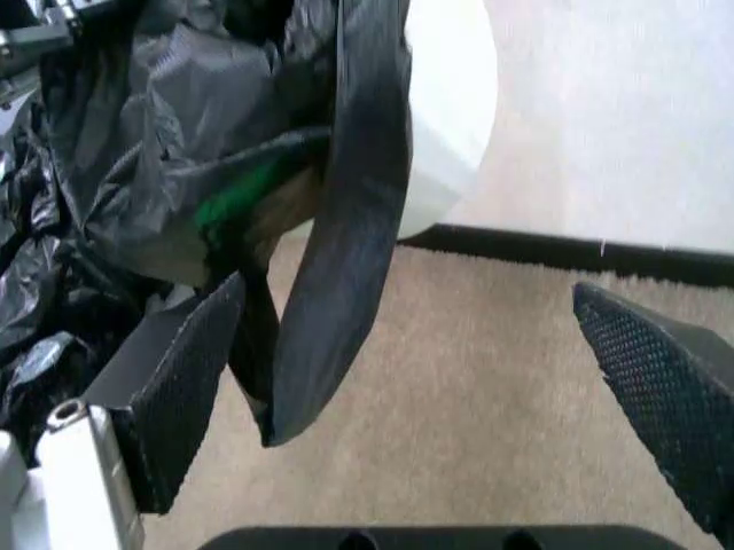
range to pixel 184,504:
0.612 m
